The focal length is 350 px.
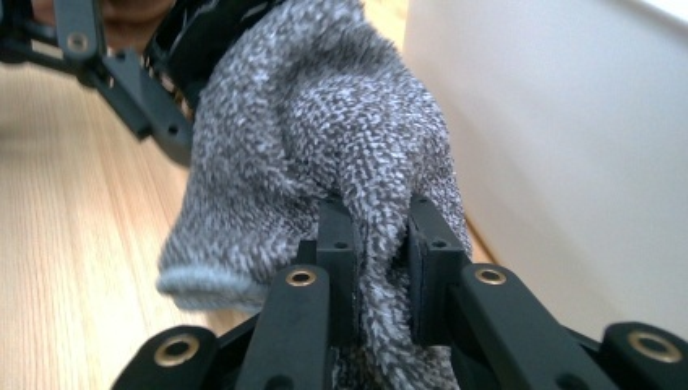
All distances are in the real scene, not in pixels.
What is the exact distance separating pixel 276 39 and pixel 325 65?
0.013 meters

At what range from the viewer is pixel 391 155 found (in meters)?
0.083

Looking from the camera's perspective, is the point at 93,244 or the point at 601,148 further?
the point at 93,244

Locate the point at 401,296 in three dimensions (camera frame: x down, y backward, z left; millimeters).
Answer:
(23, -80, -13)

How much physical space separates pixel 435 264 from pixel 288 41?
2.44 inches

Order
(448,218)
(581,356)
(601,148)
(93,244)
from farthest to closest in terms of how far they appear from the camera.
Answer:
(93,244) → (601,148) → (448,218) → (581,356)

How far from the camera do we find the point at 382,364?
0.074 metres

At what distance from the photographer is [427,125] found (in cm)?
9.2

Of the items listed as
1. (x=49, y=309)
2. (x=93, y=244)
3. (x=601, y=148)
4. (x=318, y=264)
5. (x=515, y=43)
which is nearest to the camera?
(x=318, y=264)

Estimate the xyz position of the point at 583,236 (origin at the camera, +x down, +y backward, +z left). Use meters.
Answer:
(0.018, -0.154, -0.105)

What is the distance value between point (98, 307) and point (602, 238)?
0.244 meters

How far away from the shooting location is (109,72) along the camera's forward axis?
10.9 centimetres

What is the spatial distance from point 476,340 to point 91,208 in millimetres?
246

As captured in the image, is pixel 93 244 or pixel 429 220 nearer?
pixel 429 220

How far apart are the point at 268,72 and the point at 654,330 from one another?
90mm

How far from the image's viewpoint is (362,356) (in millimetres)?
78

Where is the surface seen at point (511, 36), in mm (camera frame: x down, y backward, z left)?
(-73, -162, -78)

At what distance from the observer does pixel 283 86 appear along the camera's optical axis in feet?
0.289

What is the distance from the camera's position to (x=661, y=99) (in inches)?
4.47

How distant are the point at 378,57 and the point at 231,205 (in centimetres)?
5.5

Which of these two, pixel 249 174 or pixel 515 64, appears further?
pixel 515 64

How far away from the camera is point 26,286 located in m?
0.191

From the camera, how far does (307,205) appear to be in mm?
90
